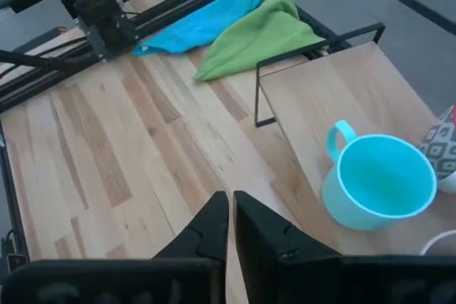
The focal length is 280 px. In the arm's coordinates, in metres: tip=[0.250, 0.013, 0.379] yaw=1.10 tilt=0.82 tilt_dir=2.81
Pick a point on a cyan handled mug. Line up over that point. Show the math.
Cyan handled mug: pixel (379, 188)
Where the gripper would land: (244, 265)
Gap right in the picture ≈ 0.160 m
Gap up in the picture ≈ 0.069 m
Picture right, in the arm's axes = (cos(yaw), sin(yaw)) = (cos(1.10), sin(1.10)) = (0.454, 0.891)
Picture up, in the arm's axes = (-sin(yaw), cos(yaw)) = (-0.891, 0.454)
Move = gap right × picture right + gap up × picture up = 0.160 × (0.454, 0.891) + 0.069 × (-0.891, 0.454) = (0.011, 0.174) m
Goal = tip + move = (0.250, 0.013) + (0.011, 0.174) = (0.261, 0.187) m
Distance to move = √(0.011² + 0.174²) = 0.174 m
Lined up already (within 0.02 m)? 0.174 ≥ 0.02, so no
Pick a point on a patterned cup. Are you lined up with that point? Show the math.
Patterned cup: pixel (444, 146)
Where the gripper would land: (244, 265)
Gap right in the picture ≈ 0.212 m
Gap up in the picture ≈ 0.097 m
Picture right, in the arm's axes = (cos(yaw), sin(yaw)) = (cos(1.10), sin(1.10)) = (0.454, 0.891)
Picture up, in the arm's axes = (-sin(yaw), cos(yaw)) = (-0.891, 0.454)
Move = gap right × picture right + gap up × picture up = 0.212 × (0.454, 0.891) + 0.097 × (-0.891, 0.454) = (0.010, 0.233) m
Goal = tip + move = (0.250, 0.013) + (0.010, 0.233) = (0.260, 0.246) m
Distance to move = √(0.010² + 0.233²) = 0.233 m
Lined up (within 0.02 m)? 0.233 ≥ 0.02, so no
